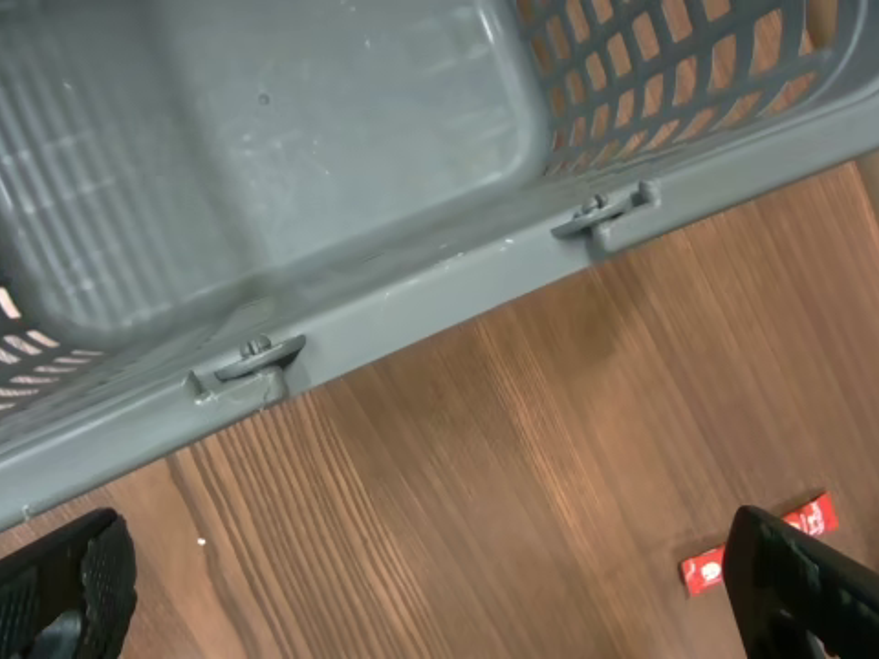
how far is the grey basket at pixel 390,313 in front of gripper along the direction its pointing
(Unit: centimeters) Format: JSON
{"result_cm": 7.4}
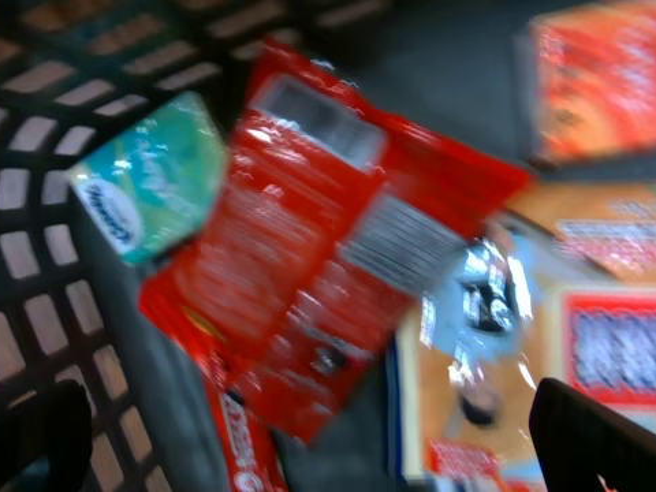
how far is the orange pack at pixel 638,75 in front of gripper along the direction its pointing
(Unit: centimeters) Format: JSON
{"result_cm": 9.5}
